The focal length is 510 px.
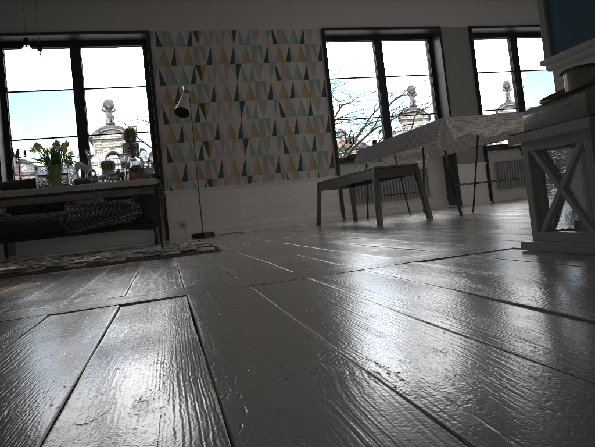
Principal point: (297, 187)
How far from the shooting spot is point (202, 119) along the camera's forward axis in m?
6.56

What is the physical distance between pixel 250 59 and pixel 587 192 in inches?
233

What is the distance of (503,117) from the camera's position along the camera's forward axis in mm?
4165

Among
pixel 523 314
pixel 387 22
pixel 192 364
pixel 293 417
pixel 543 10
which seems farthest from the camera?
pixel 387 22

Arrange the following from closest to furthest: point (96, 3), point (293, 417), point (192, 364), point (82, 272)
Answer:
1. point (293, 417)
2. point (192, 364)
3. point (82, 272)
4. point (96, 3)

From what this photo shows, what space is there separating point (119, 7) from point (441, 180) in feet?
16.5

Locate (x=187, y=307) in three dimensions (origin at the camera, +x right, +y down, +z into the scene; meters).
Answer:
(-0.24, 0.26, 1.12)

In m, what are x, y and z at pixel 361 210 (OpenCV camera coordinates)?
(0.91, 0.32, 7.32)

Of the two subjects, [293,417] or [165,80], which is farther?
[165,80]

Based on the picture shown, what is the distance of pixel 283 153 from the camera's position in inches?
268

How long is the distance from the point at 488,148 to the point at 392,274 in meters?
6.89

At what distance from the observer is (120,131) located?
35.9 meters

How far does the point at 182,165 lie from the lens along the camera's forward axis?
21.2 ft

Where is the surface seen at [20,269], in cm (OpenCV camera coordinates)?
(-157, 46, 291)

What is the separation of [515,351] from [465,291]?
14.3 inches

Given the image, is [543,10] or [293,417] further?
[543,10]

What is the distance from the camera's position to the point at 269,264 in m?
1.83

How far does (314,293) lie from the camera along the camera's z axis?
1.11 metres

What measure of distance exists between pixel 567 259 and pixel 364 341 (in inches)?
28.7

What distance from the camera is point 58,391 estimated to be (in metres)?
0.60

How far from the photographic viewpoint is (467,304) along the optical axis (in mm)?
833

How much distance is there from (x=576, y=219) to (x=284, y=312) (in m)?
0.83

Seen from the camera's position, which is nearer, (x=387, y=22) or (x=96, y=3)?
(x=96, y=3)
